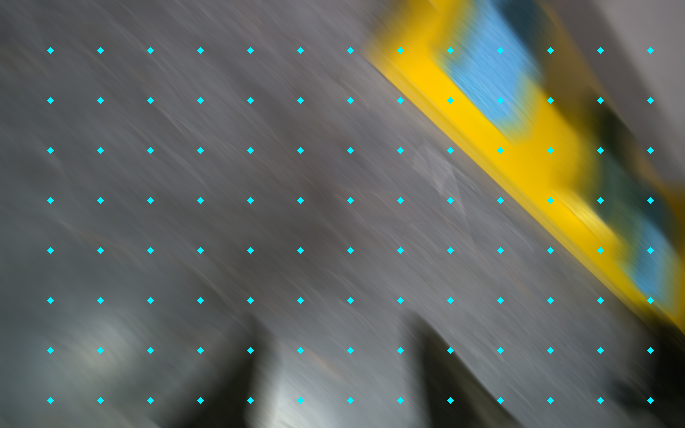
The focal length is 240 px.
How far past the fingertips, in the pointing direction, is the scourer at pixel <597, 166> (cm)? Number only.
14.6

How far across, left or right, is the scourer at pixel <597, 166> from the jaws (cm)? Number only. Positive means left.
-23.9

